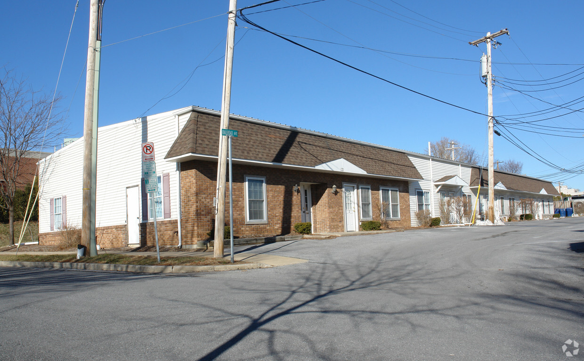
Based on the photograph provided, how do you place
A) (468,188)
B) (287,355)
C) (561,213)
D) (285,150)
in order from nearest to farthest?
(287,355)
(285,150)
(468,188)
(561,213)

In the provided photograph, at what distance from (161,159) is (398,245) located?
950 cm

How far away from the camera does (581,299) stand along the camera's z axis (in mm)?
6668

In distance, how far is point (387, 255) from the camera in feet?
41.3

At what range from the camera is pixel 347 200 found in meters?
22.1

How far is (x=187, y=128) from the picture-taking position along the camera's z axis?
15.1 meters

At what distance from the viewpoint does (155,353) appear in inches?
167

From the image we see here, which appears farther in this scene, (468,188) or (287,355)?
(468,188)

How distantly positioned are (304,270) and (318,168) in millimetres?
9194

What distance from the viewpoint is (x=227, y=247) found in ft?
48.9

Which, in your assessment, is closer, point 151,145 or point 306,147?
point 151,145

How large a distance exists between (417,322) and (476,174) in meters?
33.6

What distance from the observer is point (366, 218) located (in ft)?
75.5

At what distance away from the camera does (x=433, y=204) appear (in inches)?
1166

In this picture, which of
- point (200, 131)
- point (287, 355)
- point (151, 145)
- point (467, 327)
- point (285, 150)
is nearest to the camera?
point (287, 355)

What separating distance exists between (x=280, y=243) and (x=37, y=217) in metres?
24.3

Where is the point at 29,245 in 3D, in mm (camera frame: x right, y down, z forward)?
(-13957, 3480, 22578)

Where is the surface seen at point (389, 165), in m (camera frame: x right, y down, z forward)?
(5.72, -0.86, 24.88)

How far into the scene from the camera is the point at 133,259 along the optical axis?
1251 cm

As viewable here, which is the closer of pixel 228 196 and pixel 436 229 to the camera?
pixel 228 196

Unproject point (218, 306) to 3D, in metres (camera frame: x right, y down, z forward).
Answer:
(-1.09, 1.86, 6.25)

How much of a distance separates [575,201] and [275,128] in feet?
207

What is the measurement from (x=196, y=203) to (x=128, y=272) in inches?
162
